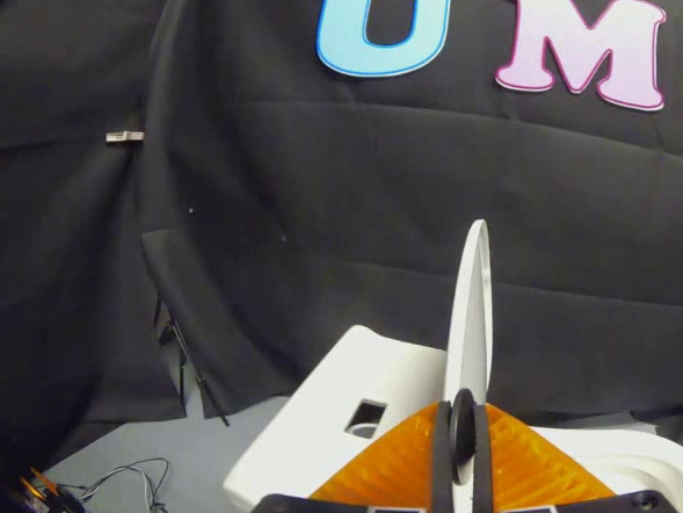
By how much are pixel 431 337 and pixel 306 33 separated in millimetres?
941

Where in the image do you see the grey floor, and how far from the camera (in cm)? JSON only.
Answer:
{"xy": [200, 455], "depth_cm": 99.6}

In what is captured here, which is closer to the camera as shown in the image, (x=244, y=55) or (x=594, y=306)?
(x=594, y=306)

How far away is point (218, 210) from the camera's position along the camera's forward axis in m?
1.011

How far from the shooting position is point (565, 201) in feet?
2.225

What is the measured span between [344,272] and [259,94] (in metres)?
0.562

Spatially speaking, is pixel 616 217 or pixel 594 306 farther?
pixel 594 306

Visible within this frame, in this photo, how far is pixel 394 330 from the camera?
971 mm

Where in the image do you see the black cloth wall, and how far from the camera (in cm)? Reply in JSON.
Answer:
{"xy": [363, 215], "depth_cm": 87.1}

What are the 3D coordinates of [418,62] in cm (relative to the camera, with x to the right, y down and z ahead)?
(13.1, -47.9, 69.2)

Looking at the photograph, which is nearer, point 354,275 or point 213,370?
point 354,275

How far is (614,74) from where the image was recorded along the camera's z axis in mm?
526

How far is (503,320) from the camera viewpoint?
84.7 cm

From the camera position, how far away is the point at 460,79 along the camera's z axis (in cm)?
67.3

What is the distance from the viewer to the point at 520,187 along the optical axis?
0.709 m

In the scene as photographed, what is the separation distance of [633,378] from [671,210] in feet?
1.925

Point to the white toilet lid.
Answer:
(471, 310)

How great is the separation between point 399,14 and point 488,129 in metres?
0.378

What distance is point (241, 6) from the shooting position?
77.3 centimetres

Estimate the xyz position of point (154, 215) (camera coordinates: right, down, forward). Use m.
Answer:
(-0.563, -0.125, 0.984)
